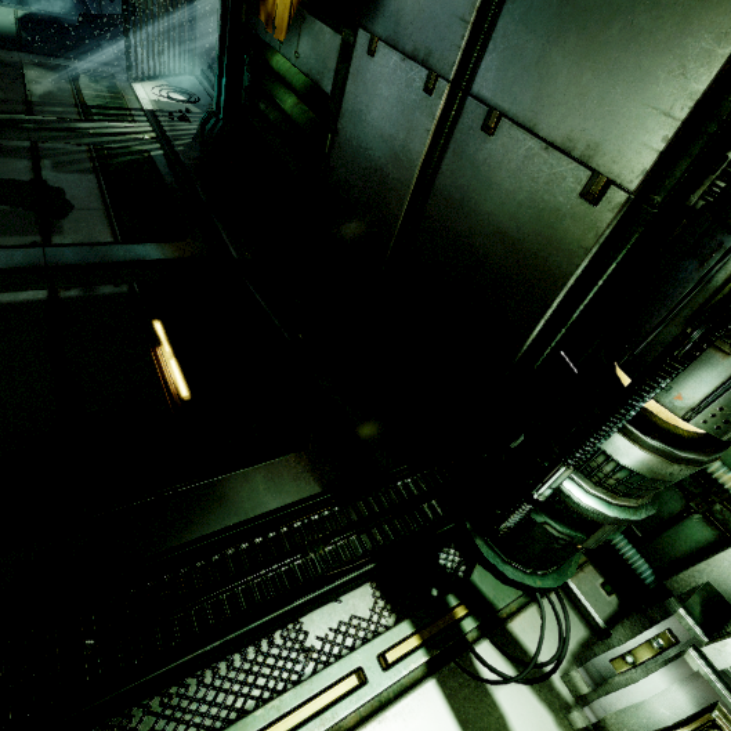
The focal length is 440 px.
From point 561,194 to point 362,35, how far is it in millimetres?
2852

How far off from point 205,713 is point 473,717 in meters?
1.33

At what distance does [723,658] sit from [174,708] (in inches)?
99.6

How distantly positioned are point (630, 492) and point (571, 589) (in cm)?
104

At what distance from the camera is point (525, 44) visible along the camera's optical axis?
2844mm

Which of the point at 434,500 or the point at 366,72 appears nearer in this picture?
the point at 434,500

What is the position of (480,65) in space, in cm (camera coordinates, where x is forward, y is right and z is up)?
(317, 85, 222)

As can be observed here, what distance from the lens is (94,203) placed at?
552 centimetres

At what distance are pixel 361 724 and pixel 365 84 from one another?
501 cm

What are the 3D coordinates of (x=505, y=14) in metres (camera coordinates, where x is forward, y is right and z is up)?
(2.92, 0.96, 2.41)

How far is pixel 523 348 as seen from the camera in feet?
11.0

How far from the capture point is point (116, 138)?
688 cm

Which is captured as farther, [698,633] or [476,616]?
[476,616]

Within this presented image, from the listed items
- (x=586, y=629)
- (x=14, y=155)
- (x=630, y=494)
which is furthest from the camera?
(x=14, y=155)

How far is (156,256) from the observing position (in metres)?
5.16

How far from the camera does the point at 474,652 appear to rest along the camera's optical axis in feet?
8.34

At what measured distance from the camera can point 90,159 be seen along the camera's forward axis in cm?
622

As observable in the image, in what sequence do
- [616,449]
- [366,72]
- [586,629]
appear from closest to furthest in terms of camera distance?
[616,449], [586,629], [366,72]

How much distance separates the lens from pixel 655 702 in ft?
7.18

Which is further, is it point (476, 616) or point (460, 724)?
point (476, 616)

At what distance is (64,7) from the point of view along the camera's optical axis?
1128cm

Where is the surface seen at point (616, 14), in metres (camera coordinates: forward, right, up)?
(2.37, 1.40, 1.95)

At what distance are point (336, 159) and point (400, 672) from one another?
4807 mm
